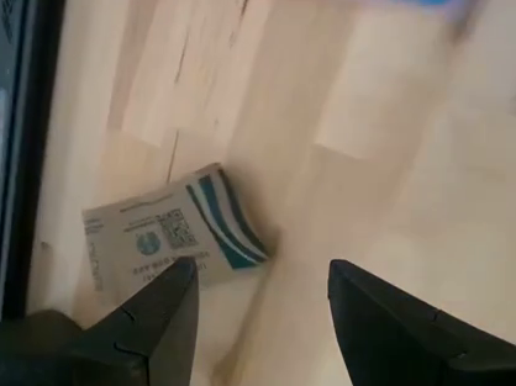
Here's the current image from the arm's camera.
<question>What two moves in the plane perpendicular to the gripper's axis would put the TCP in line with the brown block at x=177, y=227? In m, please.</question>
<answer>left 0.040 m, down 0.025 m</answer>
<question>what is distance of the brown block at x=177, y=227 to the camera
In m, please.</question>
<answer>0.213 m</answer>
